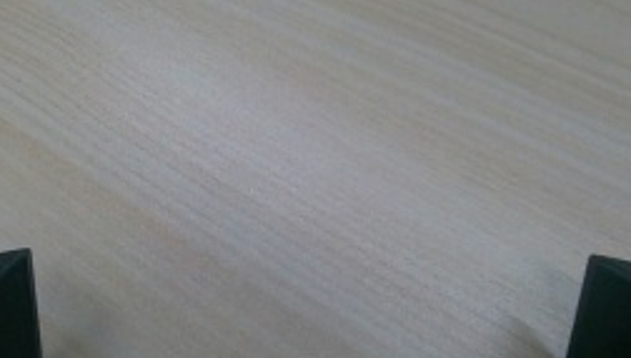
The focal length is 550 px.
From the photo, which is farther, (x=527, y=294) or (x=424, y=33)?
(x=424, y=33)

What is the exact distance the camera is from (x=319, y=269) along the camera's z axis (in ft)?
0.342

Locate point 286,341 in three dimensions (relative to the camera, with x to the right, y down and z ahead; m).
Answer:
(-0.005, 0.029, 0.096)

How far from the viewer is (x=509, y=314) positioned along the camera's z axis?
104mm

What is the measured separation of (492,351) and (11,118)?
110 millimetres

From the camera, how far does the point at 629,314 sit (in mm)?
75

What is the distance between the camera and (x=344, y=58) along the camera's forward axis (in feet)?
0.438

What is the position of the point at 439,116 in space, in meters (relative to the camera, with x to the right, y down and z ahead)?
(0.027, -0.014, 0.127)

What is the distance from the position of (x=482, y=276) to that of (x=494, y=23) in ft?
0.225

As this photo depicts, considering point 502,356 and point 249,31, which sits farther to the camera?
point 249,31

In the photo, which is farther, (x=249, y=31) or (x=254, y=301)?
(x=249, y=31)

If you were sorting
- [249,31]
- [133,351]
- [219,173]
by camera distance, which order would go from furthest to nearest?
[249,31] > [219,173] > [133,351]

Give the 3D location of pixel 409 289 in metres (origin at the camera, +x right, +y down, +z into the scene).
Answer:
(0.017, 0.021, 0.104)

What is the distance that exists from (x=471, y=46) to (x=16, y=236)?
112mm

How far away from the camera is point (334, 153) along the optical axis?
0.389 ft

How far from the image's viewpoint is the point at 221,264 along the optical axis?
0.336ft

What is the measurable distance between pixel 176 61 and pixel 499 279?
85 mm

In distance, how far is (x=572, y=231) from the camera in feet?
0.375

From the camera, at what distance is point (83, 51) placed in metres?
0.127

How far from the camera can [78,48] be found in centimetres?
12.8

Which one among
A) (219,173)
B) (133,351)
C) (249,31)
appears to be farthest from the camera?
(249,31)

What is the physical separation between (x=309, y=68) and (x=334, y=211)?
38 millimetres
